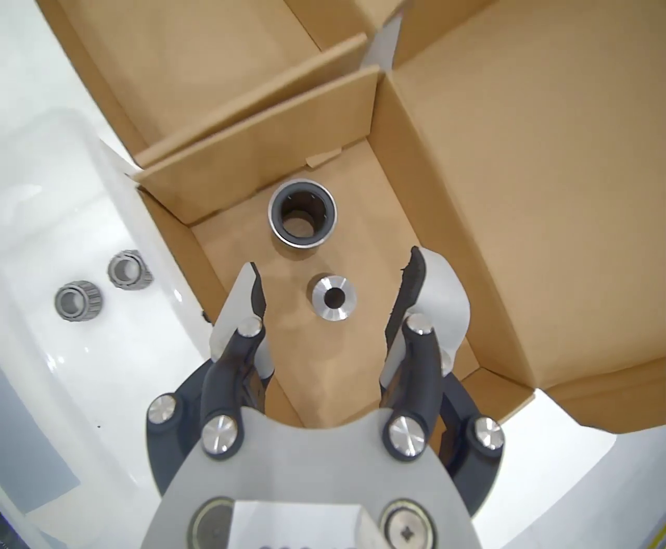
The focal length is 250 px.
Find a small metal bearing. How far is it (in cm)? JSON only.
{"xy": [128, 271], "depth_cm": 22.9}
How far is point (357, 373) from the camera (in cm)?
25.9
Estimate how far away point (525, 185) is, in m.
0.17
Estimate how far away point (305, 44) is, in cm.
24.0
